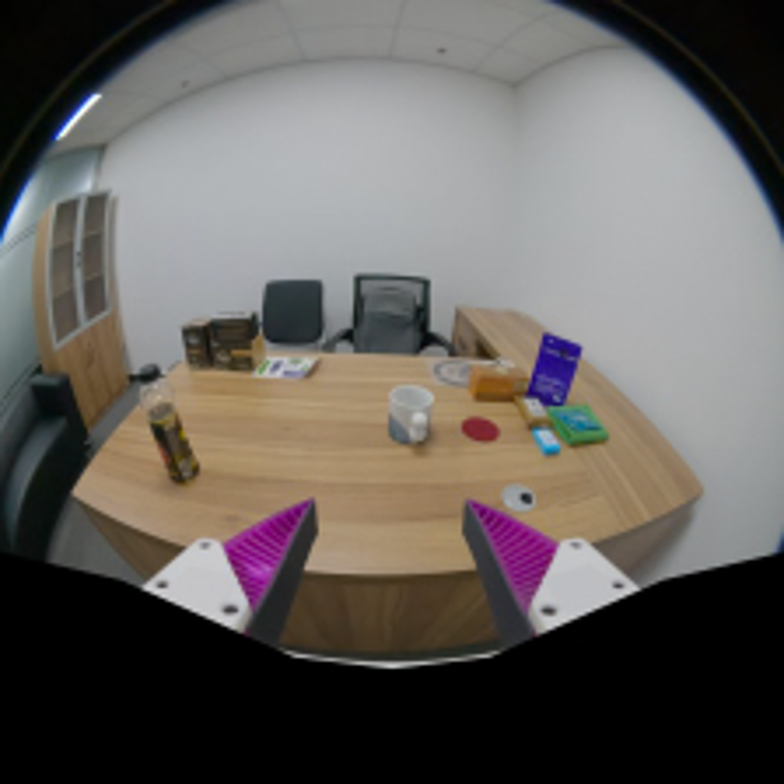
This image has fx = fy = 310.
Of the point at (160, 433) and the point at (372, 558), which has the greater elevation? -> point at (160, 433)
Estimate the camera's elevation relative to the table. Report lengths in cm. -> 41.1
